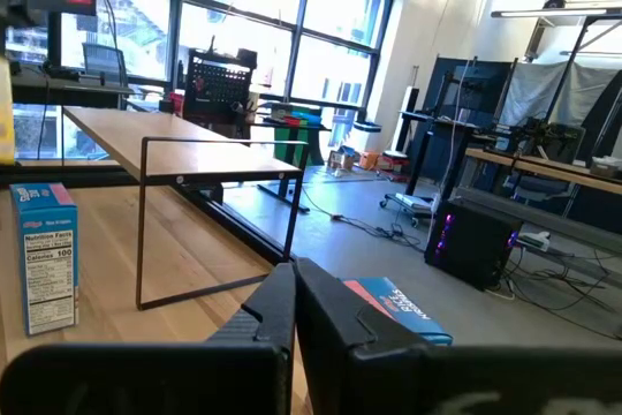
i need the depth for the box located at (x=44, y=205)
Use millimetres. 305
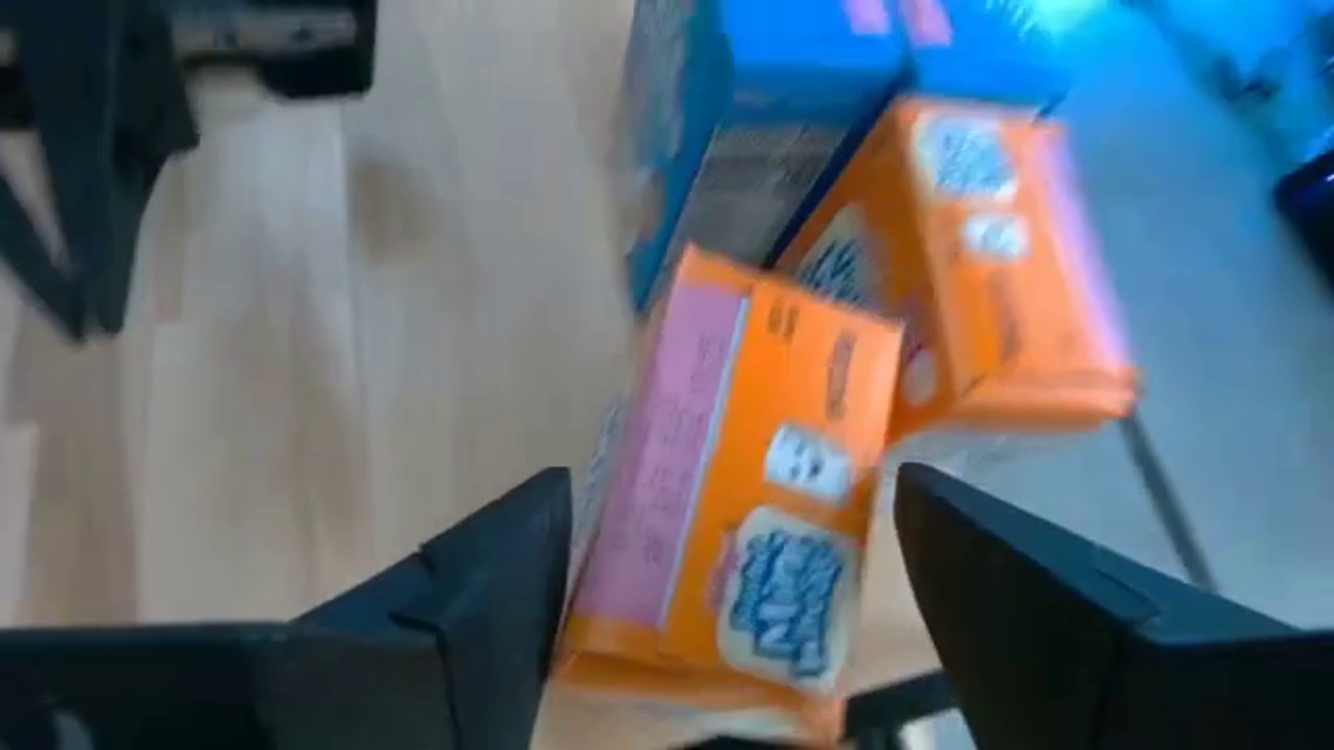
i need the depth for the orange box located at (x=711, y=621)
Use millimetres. 87
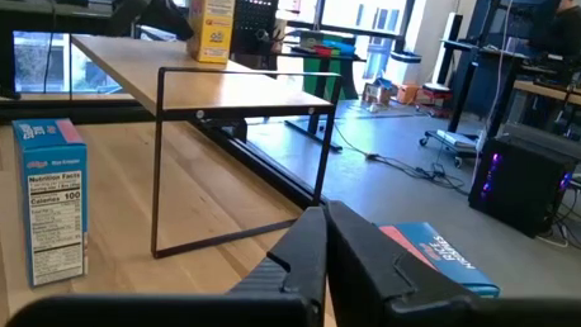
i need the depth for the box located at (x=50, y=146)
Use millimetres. 301
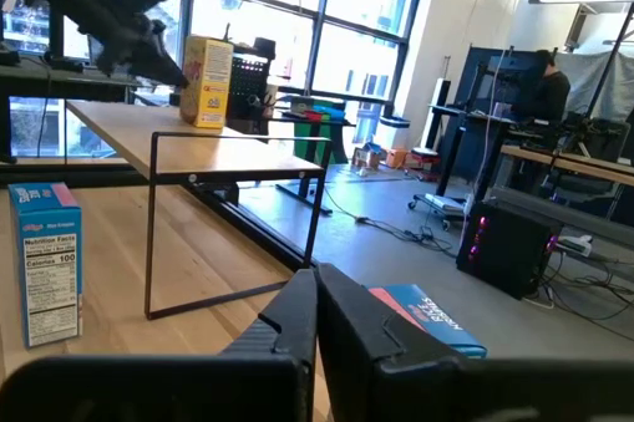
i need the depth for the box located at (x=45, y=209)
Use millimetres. 302
